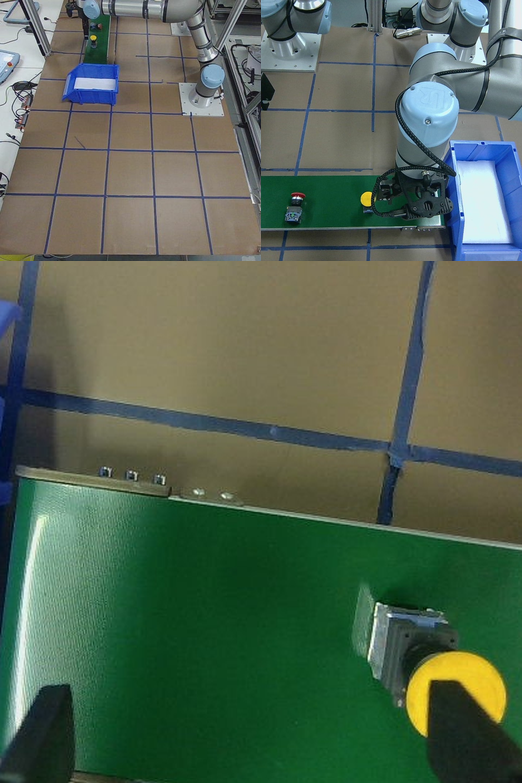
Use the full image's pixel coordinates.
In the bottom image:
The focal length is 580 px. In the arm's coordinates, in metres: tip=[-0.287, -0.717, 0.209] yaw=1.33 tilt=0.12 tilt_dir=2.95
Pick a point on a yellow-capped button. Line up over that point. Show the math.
Yellow-capped button: pixel (472, 669)
Where the gripper would land: (229, 602)
Gap right in the image ≈ 0.097 m
Gap up in the image ≈ -0.018 m
Image right, in the arm's axes = (cos(yaw), sin(yaw)) = (cos(1.33), sin(1.33)) = (0.238, 0.971)
Image up, in the arm's axes = (-sin(yaw), cos(yaw)) = (-0.971, 0.238)
Move = gap right · image right + gap up · image up = 0.097 · (0.238, 0.971) + (-0.018) · (-0.971, 0.238) = (0.041, 0.090) m
New position = tip + move = (-0.287, -0.717) + (0.041, 0.090) = (-0.246, -0.627) m
Length of the move = √(0.041² + 0.090²) = 0.099 m
Lined up already (within 0.02 m)? 0.099 ≥ 0.02, so no
